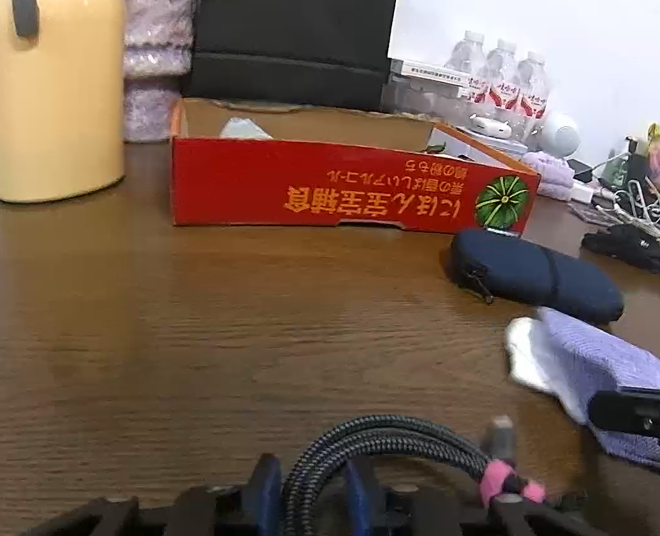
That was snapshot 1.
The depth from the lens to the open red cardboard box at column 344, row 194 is 36.8 centimetres.
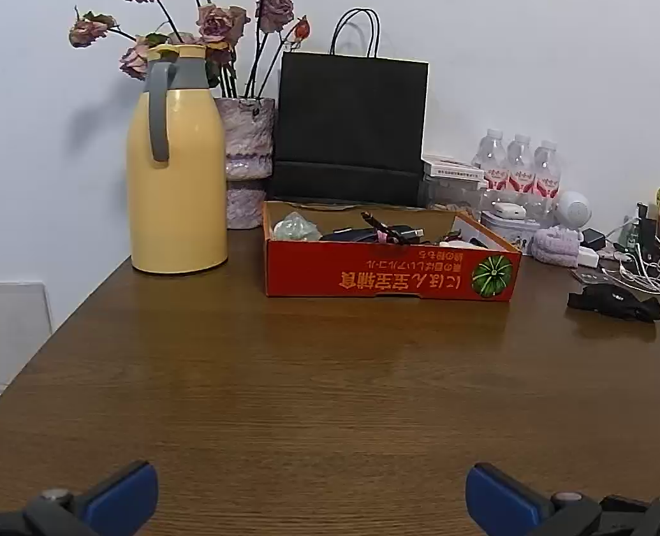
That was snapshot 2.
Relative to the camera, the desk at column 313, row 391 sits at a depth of 37.6 centimetres.
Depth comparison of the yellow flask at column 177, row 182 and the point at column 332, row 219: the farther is the point at column 332, row 219.
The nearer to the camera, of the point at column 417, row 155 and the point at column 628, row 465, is the point at column 628, row 465.
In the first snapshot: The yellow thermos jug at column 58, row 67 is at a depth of 33.0 centimetres.
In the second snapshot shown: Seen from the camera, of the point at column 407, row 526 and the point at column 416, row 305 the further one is the point at column 416, row 305.
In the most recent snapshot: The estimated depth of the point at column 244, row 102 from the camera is 75.3 centimetres.
